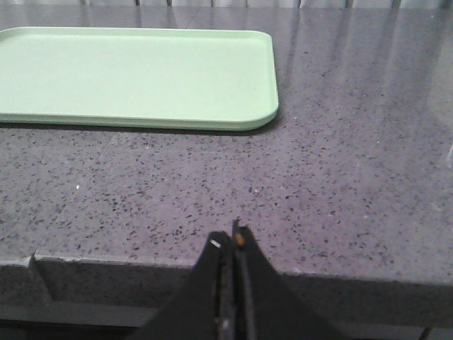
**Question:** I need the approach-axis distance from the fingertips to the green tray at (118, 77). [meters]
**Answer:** Something like 0.279 m.

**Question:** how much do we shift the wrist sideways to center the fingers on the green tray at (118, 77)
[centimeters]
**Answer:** Probably 11.7 cm left.

